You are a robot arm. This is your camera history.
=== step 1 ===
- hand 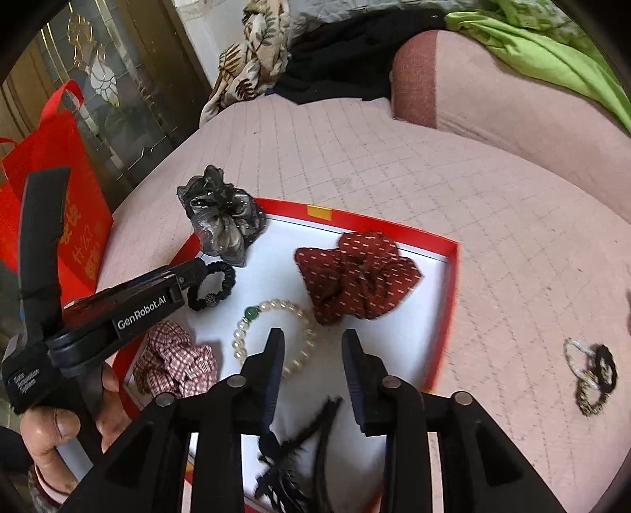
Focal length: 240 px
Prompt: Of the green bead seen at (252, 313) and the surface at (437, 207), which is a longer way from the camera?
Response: The surface at (437, 207), I'd say.

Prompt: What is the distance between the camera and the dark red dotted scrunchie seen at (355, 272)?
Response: It's 18.3 cm away.

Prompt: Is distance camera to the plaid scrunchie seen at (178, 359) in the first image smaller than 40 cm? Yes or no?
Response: yes

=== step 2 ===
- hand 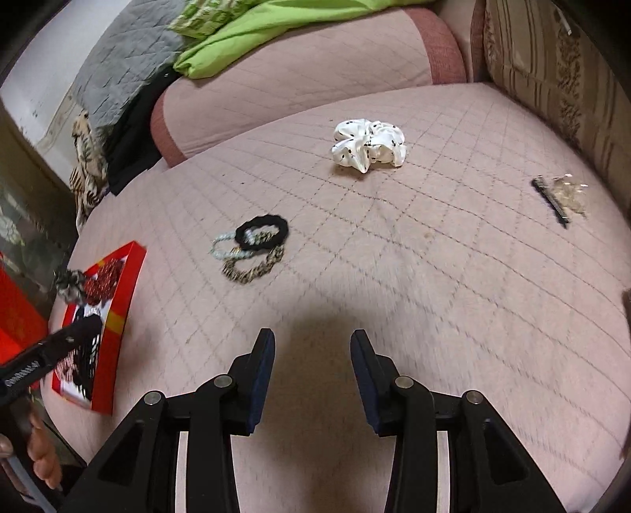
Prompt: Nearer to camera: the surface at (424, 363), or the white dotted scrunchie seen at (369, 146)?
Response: The surface at (424, 363) sits closer.

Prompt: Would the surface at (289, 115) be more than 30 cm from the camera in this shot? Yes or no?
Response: yes

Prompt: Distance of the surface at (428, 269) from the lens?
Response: Looks like 16.8 cm.

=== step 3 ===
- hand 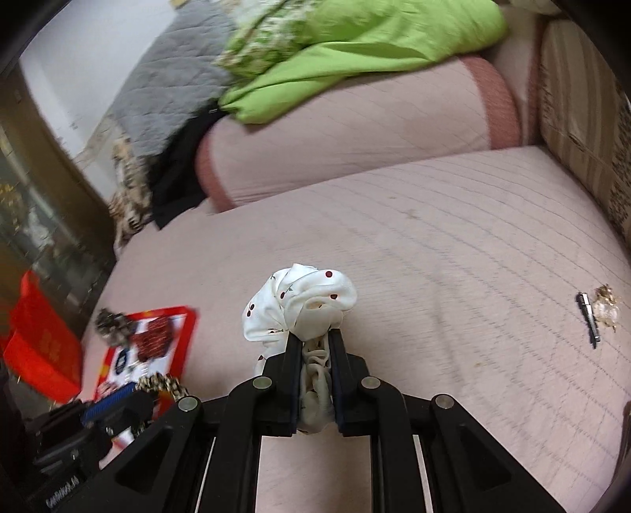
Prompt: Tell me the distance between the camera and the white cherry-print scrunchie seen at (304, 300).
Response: About 11.7 cm.

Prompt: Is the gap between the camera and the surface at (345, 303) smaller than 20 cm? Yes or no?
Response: yes

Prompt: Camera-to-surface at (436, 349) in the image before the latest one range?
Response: Around 13.8 cm.

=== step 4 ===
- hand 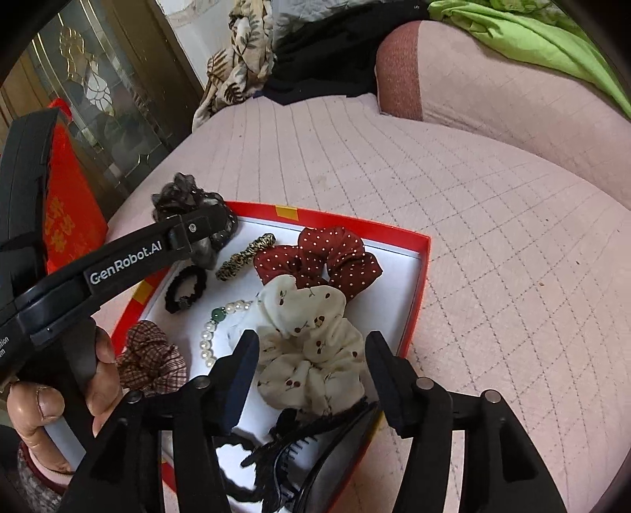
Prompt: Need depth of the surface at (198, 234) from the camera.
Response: The camera is 14.1 cm from the surface at (198, 234).

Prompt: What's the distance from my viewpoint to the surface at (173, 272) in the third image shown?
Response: It's roughly 49.9 cm from the lens.

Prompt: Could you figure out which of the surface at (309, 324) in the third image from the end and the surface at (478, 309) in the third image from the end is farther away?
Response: The surface at (309, 324) in the third image from the end sits farther back.

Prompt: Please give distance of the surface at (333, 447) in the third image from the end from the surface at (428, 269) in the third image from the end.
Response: Estimated: 14.3 cm.

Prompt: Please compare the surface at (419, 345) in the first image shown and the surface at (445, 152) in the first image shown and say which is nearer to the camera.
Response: Going with the surface at (419, 345) in the first image shown.

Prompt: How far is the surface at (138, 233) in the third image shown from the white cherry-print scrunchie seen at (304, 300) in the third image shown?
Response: The distance is about 97.3 cm.

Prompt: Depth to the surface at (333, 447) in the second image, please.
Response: The surface at (333, 447) in the second image sits about 12.7 cm away.

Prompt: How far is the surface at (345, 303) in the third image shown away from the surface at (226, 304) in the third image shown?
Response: Looks like 28.4 cm.

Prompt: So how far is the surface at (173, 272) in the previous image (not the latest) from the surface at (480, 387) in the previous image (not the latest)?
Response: Estimated: 59.1 cm.

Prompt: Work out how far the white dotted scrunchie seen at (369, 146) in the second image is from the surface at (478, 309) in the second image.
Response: The distance is about 16.4 cm.

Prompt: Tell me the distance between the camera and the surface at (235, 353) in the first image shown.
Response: I'd say 18.9 cm.

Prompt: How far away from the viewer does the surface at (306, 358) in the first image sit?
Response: I'd say 17.9 cm.

